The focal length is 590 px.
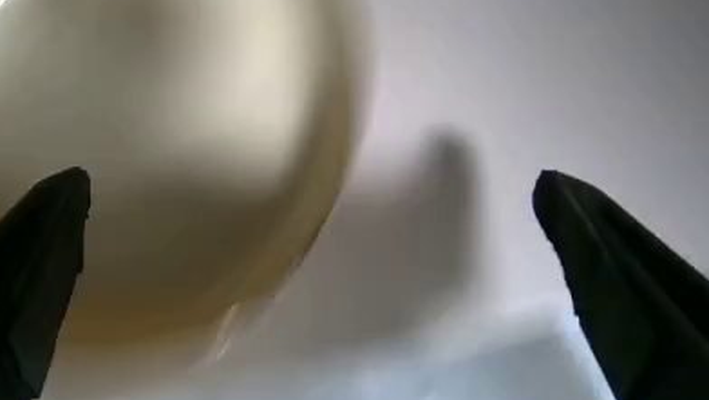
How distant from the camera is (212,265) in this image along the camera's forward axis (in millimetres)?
243

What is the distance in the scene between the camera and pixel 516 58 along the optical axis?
0.240m

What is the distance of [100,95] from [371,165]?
0.120 meters

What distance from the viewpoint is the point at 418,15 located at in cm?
24.4

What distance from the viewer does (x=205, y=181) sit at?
0.244 meters

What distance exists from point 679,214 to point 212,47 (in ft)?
0.632

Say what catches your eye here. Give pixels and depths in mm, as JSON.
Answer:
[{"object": "small cream bowl", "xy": [111, 111], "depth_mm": 243}]

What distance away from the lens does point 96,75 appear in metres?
0.244

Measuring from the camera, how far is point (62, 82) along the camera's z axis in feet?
0.797

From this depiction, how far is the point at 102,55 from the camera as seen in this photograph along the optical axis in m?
0.244

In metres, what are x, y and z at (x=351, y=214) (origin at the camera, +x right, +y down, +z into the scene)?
(-0.002, 0.006, 0.242)

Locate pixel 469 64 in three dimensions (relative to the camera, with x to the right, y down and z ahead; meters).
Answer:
(0.044, -0.054, 0.241)

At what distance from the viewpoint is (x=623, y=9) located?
0.792 ft

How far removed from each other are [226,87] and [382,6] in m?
0.072

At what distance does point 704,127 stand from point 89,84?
244mm
